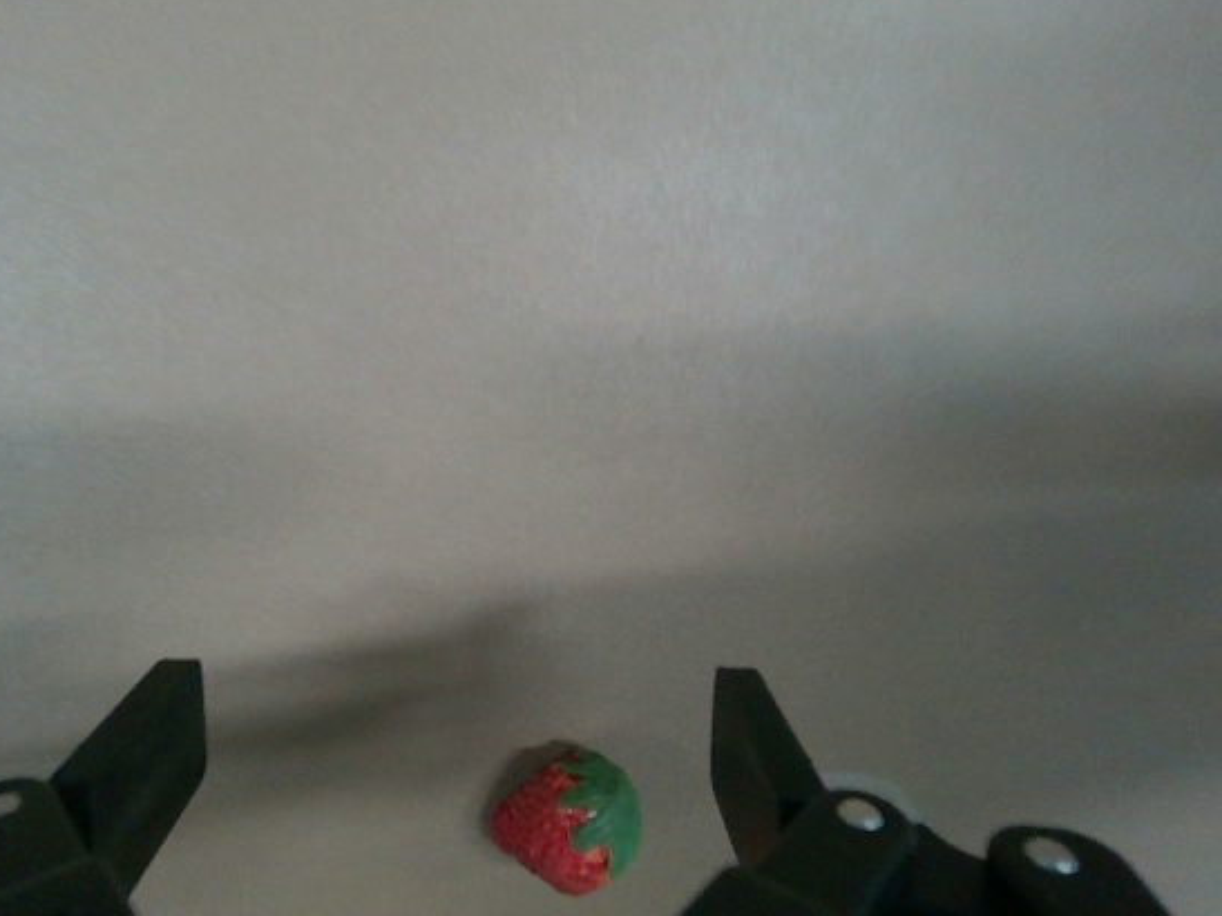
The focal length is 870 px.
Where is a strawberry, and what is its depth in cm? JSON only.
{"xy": [568, 825], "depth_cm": 20.3}
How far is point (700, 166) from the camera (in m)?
0.223
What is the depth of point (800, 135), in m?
0.226
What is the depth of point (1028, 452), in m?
0.242
